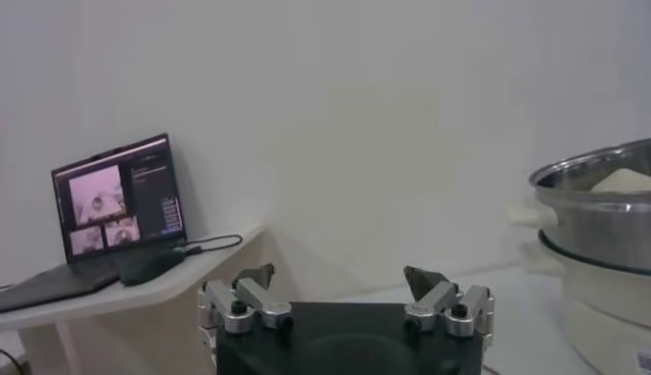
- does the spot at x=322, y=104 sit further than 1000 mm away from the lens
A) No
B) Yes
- A
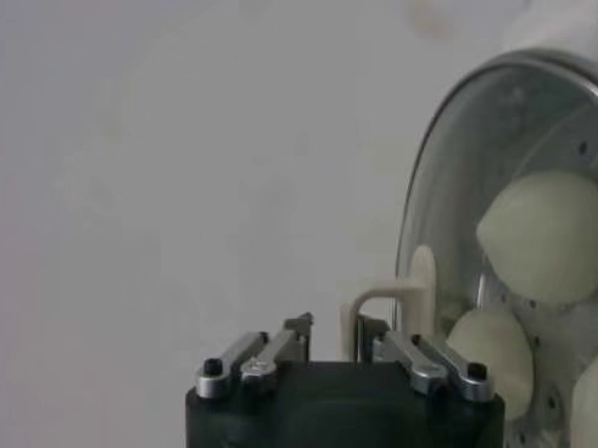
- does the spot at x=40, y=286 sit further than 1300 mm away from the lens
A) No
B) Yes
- A
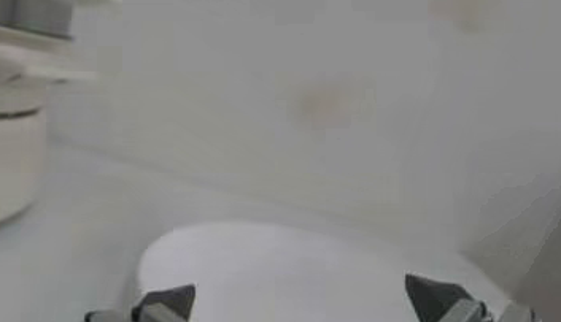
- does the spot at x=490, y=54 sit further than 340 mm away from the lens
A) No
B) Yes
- B
